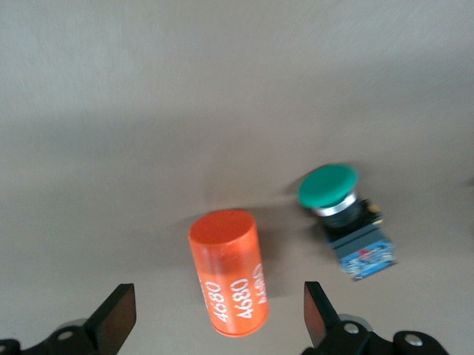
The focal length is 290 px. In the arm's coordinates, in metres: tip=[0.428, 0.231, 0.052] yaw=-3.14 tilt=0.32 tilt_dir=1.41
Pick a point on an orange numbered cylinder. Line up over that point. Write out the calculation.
Orange numbered cylinder: at (228, 272)
Where the gripper would land: (224, 264)
Gap right in the image ≈ 0.002 m
Gap up in the image ≈ -0.007 m
Image right, in the arm's axes = (cos(yaw), sin(yaw)) = (cos(-3.14), sin(-3.14)) = (-1.000, -0.002)
Image up, in the arm's axes = (-sin(yaw), cos(yaw)) = (0.002, -1.000)
Move = gap right × image right + gap up × image up = 0.002 × (-1.000, -0.002) + (-0.007) × (0.002, -1.000) = (-0.002, 0.007) m
New position = tip + move = (0.428, 0.231) + (-0.002, 0.007) = (0.426, 0.238) m
Length of the move = √((-0.002)² + 0.007²) = 0.007 m
Already lined up (within 0.02 m)? 0.007 < 0.02, so yes
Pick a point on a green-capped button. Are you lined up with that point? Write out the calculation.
Green-capped button: at (342, 214)
Where the gripper would land: (224, 264)
Gap right in the image ≈ 0.074 m
Gap up in the image ≈ 0.029 m
Image right, in the arm's axes = (cos(yaw), sin(yaw)) = (cos(-3.14), sin(-3.14)) = (-1.000, -0.002)
Image up, in the arm's axes = (-sin(yaw), cos(yaw)) = (0.002, -1.000)
Move = gap right × image right + gap up × image up = 0.074 × (-1.000, -0.002) + 0.029 × (0.002, -1.000) = (-0.074, -0.029) m
New position = tip + move = (0.428, 0.231) + (-0.074, -0.029) = (0.354, 0.202) m
Length of the move = √((-0.074)² + (-0.029)²) = 0.079 m
Lined up (within 0.02 m)? 0.079 ≥ 0.02, so no
